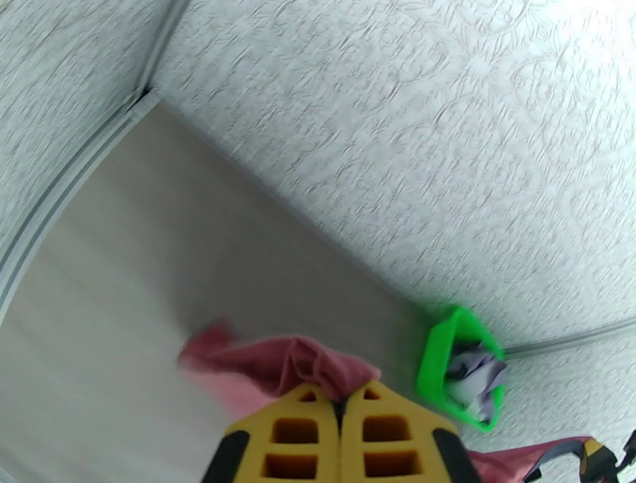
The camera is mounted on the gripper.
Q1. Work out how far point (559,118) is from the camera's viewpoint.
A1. Roughly 35 cm.

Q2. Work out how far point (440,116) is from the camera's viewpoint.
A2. Roughly 41 cm.

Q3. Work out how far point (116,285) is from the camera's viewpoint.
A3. Roughly 39 cm.

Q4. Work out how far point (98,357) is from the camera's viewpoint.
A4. Roughly 34 cm.

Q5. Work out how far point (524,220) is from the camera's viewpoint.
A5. Roughly 50 cm.

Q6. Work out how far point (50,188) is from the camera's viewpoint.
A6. Roughly 34 cm.

